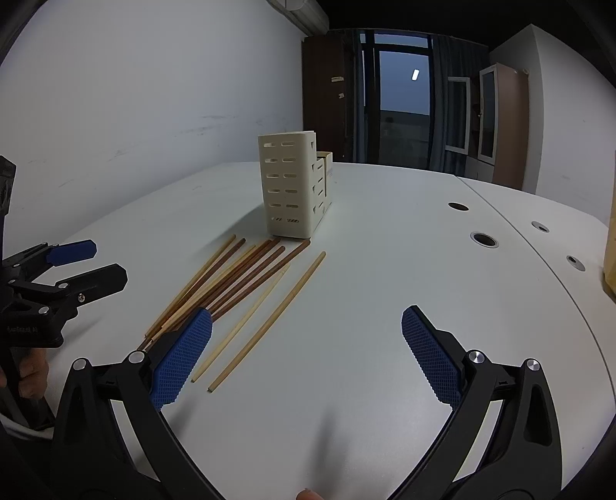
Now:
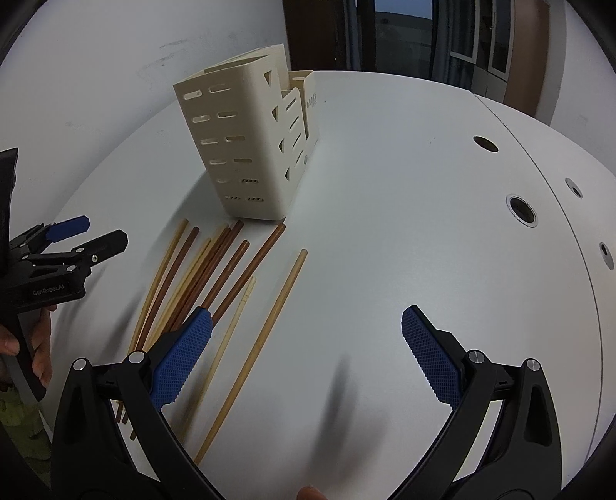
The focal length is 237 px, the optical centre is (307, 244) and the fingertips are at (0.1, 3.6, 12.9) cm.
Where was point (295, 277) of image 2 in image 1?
[315, 269]
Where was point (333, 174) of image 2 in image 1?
[342, 221]
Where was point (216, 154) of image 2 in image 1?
[274, 185]
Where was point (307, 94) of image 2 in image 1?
[327, 166]
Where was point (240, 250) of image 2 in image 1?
[277, 251]
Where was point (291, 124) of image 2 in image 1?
[318, 180]
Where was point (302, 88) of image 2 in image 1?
[325, 161]
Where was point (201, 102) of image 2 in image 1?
[274, 150]
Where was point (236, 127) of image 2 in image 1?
[292, 168]
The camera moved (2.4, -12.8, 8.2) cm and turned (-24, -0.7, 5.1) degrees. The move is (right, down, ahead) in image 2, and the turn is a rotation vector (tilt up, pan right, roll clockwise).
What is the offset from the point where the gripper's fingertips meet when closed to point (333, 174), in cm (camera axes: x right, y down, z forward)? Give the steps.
In image 1: (342, 221)
Lens distortion: small
Without the rotation = (342, 221) rotated by (24, 0.7, -5.1) degrees = (343, 106)
Disparity in y = 106 - 174 = -68 px
Pixels from centre = 106 - 244 = -138 px
Depth = (focal length · move down - pixels from centre · move ahead) / disparity = (237 · (-12.8) - (-138) · 8.2) / (-68) = (-3033.6 - (-1131.6)) / (-68) = -1902 / (-68) = 28.0 cm
Right of the camera ≈ 3.2 cm
Down from the camera ≈ -8.5 cm
From the fingertips = (right, down, depth) - fingertips = (3.2, -8.5, 28.0) - (0.1, 3.6, 12.9) = (3.1, -12.1, 15.1) cm
If I closed now, would that point be between the fingertips? no
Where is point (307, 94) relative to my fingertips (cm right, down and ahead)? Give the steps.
In image 1: (327, 166)
Lens distortion: too large to triangulate
Estimated depth ≈ 25.3 cm
Right of the camera ≈ 0.0 cm
Down from the camera ≈ -18.8 cm
From the fingertips = (right, down, depth) - fingertips = (0.0, -18.8, 25.3) - (0.1, 3.6, 12.9) = (-0.1, -22.4, 12.4) cm
If I closed now, would that point be between the fingertips? no
